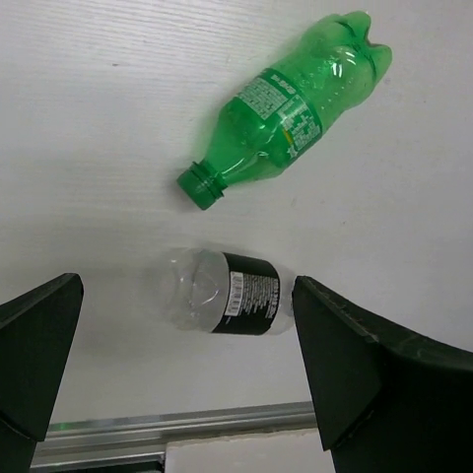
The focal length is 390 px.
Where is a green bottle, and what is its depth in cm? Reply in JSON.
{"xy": [284, 110], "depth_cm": 23.5}
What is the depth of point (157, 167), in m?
0.29
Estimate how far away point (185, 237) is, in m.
0.31
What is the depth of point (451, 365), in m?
0.06
